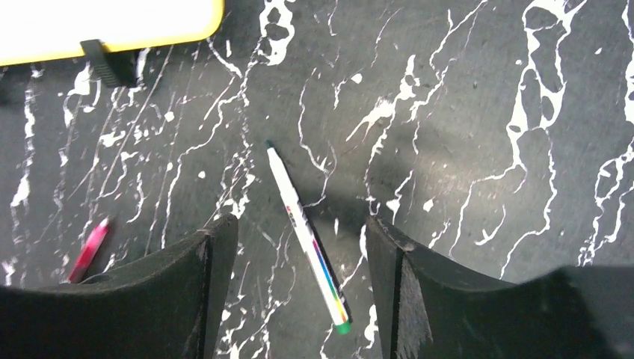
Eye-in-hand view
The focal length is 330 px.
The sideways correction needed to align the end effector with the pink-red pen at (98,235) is 162 mm left.
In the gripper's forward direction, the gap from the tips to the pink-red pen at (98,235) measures 49 mm.
